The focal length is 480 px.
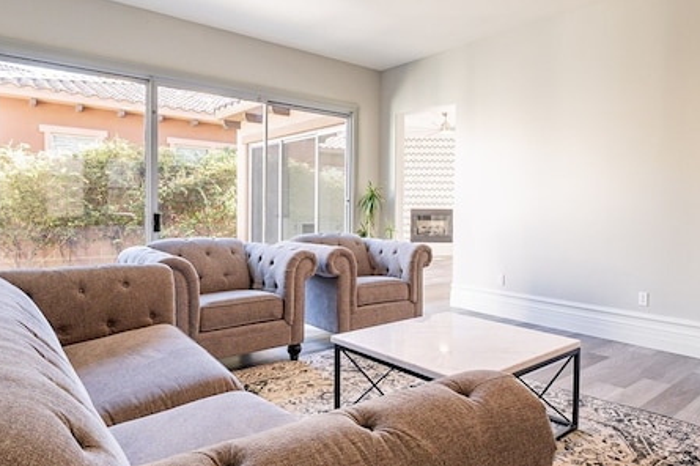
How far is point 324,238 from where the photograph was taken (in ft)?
15.3

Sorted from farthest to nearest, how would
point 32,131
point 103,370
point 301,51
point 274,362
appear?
point 301,51, point 32,131, point 274,362, point 103,370

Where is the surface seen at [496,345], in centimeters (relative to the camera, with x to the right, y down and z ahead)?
(73, 55, 234)

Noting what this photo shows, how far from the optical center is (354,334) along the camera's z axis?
259cm

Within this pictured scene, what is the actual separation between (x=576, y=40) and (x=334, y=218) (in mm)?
3442

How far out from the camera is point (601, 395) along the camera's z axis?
2767 mm

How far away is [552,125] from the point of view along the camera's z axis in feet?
14.4

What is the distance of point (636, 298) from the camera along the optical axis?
150 inches

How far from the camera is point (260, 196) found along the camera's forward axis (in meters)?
5.63

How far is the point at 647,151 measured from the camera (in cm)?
372

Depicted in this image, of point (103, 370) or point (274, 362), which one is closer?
point (103, 370)

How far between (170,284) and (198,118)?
2767mm

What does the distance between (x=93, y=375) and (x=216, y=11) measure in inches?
144

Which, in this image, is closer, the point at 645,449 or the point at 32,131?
the point at 645,449

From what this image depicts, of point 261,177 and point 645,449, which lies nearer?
point 645,449

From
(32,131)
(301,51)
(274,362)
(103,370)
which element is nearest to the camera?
(103,370)

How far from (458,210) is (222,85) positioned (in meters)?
2.84

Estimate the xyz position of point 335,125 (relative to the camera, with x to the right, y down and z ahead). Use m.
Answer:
(-0.16, -1.38, 6.17)

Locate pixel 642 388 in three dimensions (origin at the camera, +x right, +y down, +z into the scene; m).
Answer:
(1.83, 0.97, 2.88)

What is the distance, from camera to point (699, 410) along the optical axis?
2530 mm

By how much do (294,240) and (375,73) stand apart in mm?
2832

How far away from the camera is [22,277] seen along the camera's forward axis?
239cm

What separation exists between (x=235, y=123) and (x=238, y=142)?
0.67ft
